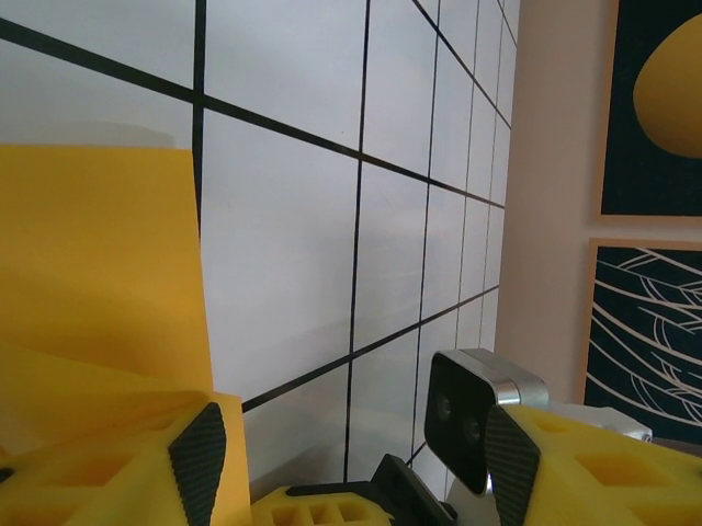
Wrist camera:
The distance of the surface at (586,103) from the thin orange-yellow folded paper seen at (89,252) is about 624 mm.
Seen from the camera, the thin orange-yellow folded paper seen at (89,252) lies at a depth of 95 mm.
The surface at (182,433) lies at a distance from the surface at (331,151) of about 140 mm.
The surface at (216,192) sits 133 mm from the camera.
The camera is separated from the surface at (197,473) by 81 mm.
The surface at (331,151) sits 189 mm from the camera.
